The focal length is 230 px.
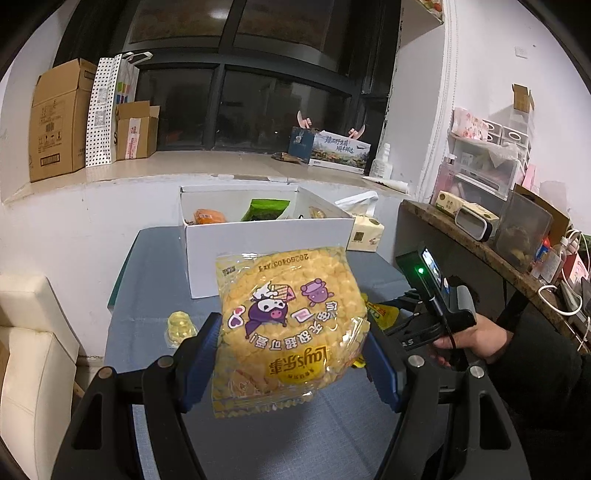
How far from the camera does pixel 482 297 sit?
3.068 feet

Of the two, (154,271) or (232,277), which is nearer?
(232,277)

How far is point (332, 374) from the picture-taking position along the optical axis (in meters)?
0.090

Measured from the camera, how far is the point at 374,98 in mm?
906

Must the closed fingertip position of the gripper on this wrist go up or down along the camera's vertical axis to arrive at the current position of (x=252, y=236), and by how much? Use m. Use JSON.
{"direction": "up", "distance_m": 0.061}

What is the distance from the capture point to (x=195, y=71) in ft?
2.260

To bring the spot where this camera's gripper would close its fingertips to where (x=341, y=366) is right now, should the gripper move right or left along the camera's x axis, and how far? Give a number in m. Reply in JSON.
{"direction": "right", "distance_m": 0.023}

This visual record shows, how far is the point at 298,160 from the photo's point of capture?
84.0 cm

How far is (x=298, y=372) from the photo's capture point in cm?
8.9

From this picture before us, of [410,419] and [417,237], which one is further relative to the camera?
[417,237]

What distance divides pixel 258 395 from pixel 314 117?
1.224 metres

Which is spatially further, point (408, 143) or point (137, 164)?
point (408, 143)

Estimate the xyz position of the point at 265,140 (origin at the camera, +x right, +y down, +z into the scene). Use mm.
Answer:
(-125, -561, 1003)

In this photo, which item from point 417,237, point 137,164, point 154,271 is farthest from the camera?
point 417,237

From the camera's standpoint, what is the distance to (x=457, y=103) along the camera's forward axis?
57.7cm

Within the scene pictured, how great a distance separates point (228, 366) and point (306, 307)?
0.047 meters

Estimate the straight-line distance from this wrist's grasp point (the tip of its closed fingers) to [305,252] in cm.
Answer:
3.8

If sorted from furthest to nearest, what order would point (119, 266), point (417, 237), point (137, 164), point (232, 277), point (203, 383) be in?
point (417, 237) > point (137, 164) > point (119, 266) > point (232, 277) > point (203, 383)

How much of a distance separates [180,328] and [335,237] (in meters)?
0.287

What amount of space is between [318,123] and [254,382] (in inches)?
48.21

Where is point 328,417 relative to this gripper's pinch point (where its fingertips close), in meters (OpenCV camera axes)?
(0.041, 0.141, 0.068)

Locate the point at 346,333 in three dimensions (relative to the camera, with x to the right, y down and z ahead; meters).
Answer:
(0.025, 0.036, 0.097)

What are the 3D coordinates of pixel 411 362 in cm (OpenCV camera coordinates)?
(4.7, 4.1, 7.2)

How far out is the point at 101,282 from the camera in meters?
0.480

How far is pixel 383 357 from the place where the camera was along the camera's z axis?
0.079 metres

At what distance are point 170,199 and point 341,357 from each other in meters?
0.519

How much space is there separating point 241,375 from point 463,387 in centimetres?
9.4
